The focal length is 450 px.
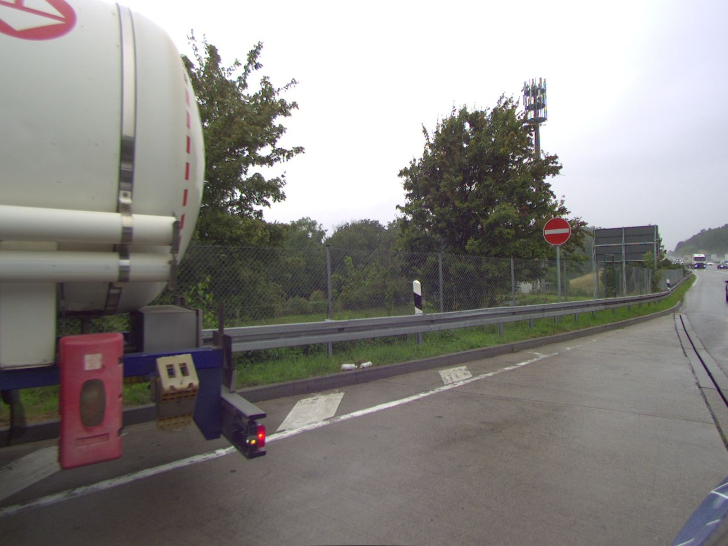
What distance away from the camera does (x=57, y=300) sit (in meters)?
2.34

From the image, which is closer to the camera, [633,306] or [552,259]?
[633,306]

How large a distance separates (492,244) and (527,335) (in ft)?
31.0

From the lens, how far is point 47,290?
2362mm

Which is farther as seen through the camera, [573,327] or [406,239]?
[406,239]

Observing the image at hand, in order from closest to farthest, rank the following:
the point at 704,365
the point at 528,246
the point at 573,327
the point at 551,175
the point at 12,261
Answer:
1. the point at 12,261
2. the point at 704,365
3. the point at 573,327
4. the point at 528,246
5. the point at 551,175

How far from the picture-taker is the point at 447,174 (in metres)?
17.6

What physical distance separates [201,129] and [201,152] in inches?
5.7

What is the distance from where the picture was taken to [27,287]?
2.29 meters

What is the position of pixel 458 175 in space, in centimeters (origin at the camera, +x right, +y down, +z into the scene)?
(370, -365, 1757)

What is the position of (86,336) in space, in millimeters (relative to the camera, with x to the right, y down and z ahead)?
(-2285, 502, 3723)

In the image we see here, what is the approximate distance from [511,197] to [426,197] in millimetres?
3443

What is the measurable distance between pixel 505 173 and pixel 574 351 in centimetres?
1195

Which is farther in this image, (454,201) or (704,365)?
(454,201)

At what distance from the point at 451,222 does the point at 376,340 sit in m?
11.0

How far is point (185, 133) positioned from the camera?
8.95 ft

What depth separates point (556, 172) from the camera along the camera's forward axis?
1930cm

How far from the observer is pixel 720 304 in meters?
22.3

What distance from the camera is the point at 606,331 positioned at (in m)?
11.9

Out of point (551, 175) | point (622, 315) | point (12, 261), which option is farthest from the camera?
point (551, 175)

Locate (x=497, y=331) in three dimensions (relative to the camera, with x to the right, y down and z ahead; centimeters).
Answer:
(311, 132, 1053)

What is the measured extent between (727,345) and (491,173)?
10661mm

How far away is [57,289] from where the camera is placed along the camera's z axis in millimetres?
2378
